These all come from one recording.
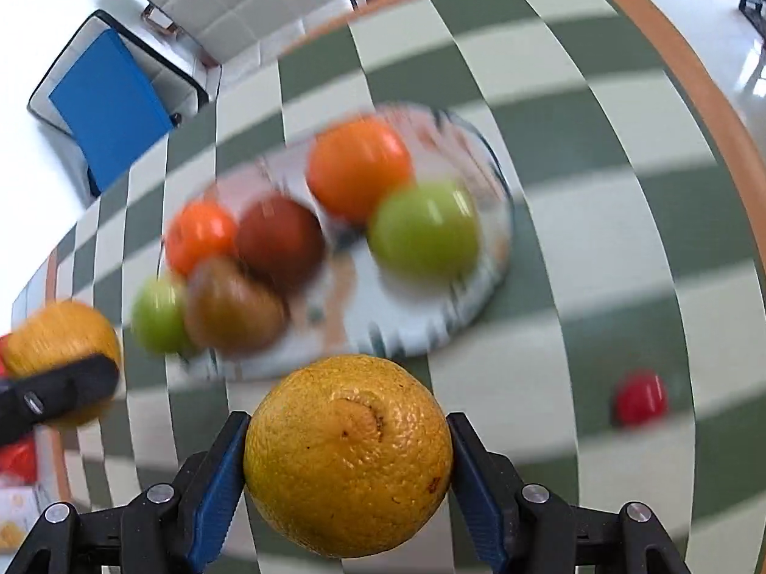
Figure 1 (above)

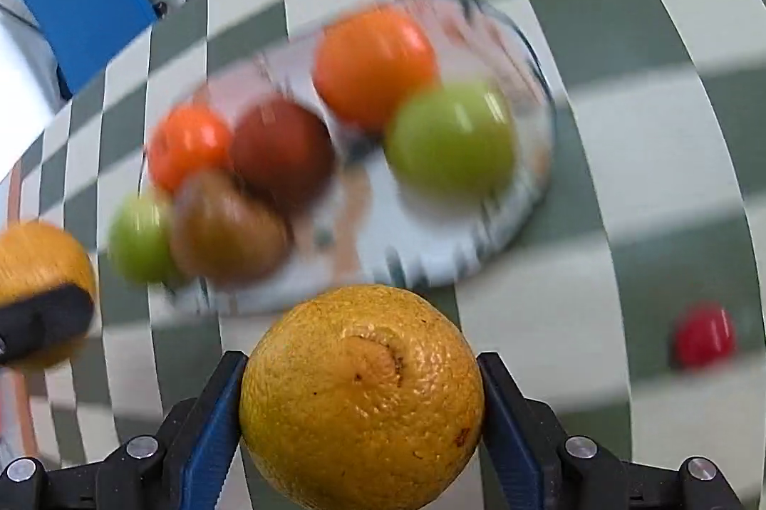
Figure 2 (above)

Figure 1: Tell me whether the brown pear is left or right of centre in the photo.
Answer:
Left.
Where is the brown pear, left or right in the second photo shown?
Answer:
Left.
